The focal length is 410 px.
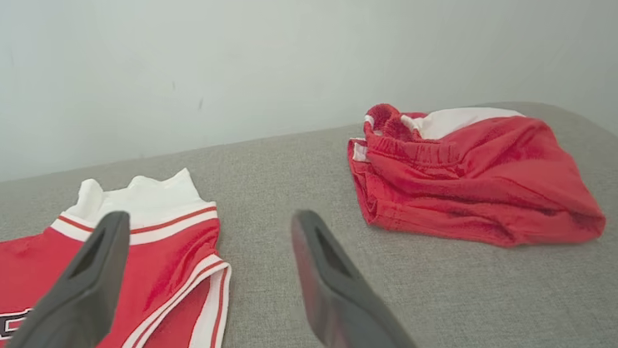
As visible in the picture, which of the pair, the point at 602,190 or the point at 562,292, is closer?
the point at 562,292

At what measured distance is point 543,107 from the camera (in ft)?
1.717

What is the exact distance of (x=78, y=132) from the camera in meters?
0.598

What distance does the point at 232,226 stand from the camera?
32.5 centimetres

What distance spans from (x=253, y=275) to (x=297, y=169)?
14.3 centimetres

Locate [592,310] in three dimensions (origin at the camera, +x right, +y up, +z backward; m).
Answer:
(0.158, -0.078, -0.261)

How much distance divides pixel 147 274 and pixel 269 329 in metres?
0.098

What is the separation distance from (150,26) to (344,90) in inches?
11.46

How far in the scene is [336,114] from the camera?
636mm

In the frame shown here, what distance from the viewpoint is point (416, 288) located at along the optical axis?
0.270 meters

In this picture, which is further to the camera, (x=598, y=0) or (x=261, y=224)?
(x=598, y=0)

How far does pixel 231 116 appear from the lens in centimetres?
61.8

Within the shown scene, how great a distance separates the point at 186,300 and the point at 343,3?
44.5 centimetres

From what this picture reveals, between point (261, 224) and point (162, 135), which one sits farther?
point (162, 135)

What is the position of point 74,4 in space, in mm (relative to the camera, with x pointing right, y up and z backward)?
(-317, 234, -503)

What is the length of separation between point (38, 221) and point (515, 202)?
15.81 inches

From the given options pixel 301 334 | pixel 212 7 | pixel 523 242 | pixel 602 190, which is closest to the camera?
pixel 301 334

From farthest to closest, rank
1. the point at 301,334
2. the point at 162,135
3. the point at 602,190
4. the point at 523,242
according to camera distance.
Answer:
1. the point at 162,135
2. the point at 602,190
3. the point at 523,242
4. the point at 301,334

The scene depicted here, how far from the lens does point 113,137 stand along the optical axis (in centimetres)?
61.0

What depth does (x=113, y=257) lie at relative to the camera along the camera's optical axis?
83 mm

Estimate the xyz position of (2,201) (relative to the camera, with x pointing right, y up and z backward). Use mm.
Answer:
(-340, -31, -396)

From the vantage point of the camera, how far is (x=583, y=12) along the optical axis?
1.978 ft

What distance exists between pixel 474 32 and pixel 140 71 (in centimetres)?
46.4
